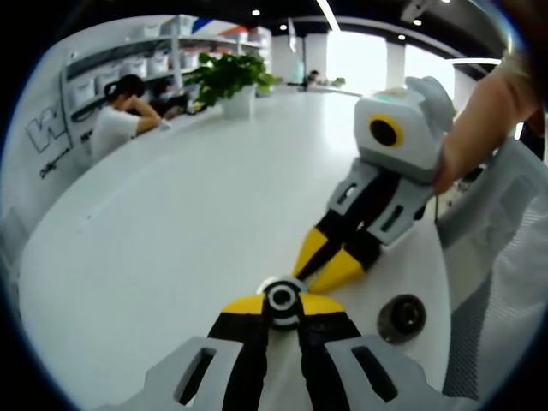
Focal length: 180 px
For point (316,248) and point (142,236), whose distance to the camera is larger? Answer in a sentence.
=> It would be point (142,236).
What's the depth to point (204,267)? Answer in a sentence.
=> The depth is 6 in.
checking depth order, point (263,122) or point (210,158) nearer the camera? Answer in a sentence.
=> The closer one is point (210,158).
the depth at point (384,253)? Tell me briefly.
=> Estimated at 6 in.
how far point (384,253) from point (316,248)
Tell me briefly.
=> About 3 in apart.
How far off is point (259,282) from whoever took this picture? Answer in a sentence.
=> Its depth is about 6 in.
